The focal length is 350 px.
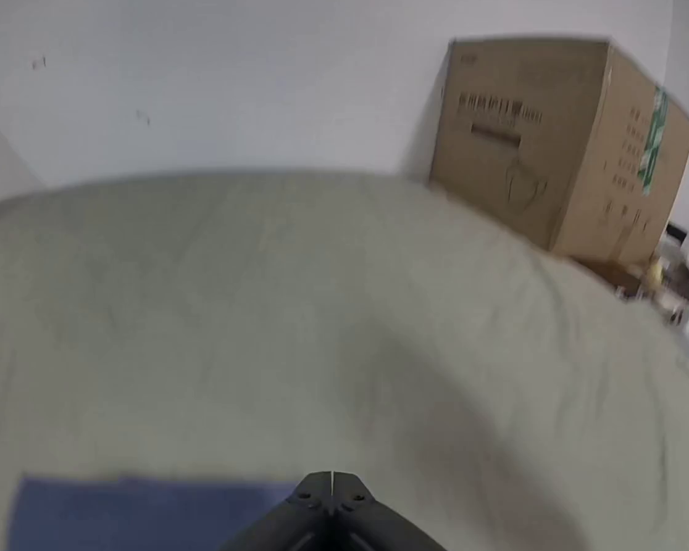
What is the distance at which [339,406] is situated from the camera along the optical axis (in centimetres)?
27.0

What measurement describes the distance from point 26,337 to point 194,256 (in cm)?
25.1

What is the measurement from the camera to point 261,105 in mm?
945

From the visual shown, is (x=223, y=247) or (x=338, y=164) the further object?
(x=338, y=164)

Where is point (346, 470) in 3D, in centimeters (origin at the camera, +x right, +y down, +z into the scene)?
(0.2, 13.5, 21.9)

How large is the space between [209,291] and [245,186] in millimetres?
486

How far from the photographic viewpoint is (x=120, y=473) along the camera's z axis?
0.183 metres

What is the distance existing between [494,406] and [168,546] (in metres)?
0.284

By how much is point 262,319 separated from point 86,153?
92.6cm

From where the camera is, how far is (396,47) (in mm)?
959

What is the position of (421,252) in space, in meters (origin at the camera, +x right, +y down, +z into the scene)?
(0.126, -0.039, 0.571)

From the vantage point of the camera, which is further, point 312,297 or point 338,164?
point 338,164

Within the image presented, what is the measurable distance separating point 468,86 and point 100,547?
1222 mm

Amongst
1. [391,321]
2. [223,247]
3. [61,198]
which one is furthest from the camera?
[61,198]

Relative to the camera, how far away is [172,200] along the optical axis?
688mm

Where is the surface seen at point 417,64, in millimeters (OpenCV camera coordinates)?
(234, -687, 1001)

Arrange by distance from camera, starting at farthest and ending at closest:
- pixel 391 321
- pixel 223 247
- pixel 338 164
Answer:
pixel 338 164
pixel 223 247
pixel 391 321

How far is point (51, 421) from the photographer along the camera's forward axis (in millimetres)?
202

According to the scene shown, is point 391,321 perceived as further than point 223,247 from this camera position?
No

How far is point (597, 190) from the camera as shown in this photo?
64.2 centimetres

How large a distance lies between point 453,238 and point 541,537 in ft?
1.811

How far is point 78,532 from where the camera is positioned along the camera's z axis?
0.444ft

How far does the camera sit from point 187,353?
29.8 cm
